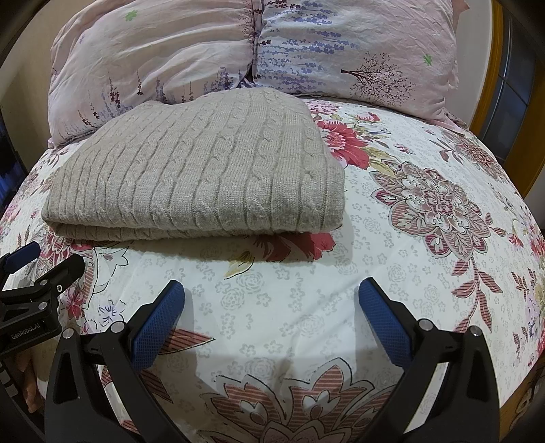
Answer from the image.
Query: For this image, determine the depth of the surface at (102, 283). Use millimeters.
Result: around 103 mm
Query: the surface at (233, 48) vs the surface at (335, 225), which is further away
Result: the surface at (233, 48)
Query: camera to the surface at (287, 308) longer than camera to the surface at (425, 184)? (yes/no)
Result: no
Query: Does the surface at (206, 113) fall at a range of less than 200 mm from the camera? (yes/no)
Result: yes
